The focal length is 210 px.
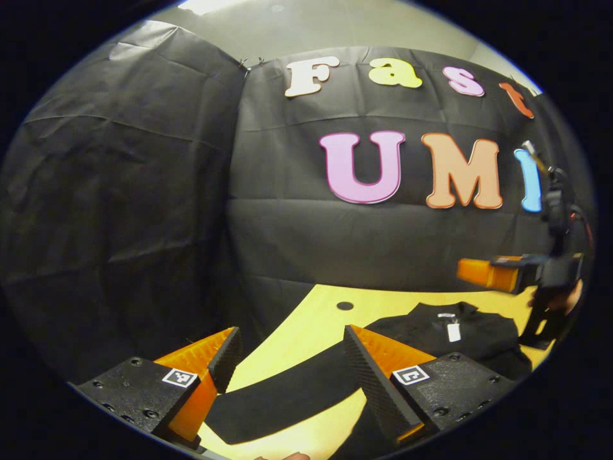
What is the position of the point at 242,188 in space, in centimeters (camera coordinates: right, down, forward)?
(-26.2, -19.9, 79.4)

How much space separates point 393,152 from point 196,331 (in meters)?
0.963

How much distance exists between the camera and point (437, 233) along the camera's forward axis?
563 mm

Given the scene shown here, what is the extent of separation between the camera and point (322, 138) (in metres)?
0.677

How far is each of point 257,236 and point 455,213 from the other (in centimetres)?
73.9

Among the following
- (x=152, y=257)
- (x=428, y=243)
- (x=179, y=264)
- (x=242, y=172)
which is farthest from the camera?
(x=242, y=172)

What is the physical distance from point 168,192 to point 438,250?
2.831 feet

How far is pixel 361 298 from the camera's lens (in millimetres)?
594

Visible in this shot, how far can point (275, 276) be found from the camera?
79.5cm

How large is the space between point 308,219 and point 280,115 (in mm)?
524

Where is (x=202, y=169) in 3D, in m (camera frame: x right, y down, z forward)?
(-0.355, -0.239, 0.599)

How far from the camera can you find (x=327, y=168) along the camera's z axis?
26.81 inches

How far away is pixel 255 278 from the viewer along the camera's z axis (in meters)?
0.826

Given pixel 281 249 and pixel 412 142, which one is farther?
pixel 281 249

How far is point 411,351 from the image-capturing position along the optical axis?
86mm

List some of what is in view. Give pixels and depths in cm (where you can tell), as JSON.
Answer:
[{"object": "black garment", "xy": [477, 332]}, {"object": "wooden table", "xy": [304, 319], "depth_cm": 48.0}]

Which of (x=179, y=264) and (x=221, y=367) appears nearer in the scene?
(x=221, y=367)

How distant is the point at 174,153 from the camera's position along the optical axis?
462 millimetres
